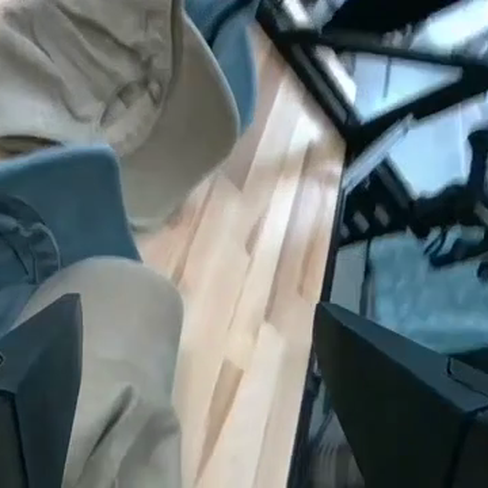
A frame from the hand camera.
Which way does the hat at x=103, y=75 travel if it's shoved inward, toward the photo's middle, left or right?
right
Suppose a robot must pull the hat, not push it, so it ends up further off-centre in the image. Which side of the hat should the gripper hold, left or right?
left
